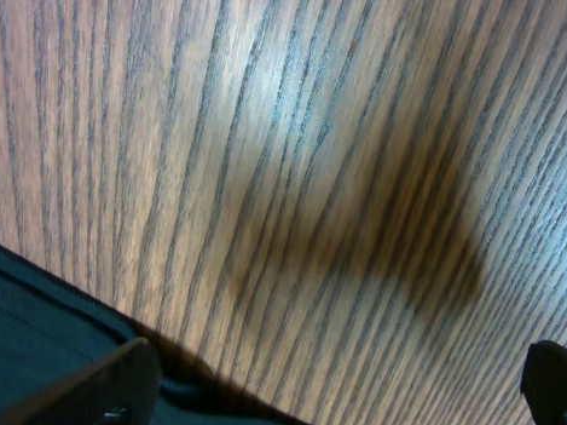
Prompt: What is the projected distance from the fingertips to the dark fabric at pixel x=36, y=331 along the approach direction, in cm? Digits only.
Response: 4.4

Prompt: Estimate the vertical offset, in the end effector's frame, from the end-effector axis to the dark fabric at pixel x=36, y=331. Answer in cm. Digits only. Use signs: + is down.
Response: 3.0

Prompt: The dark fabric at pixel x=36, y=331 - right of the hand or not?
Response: no

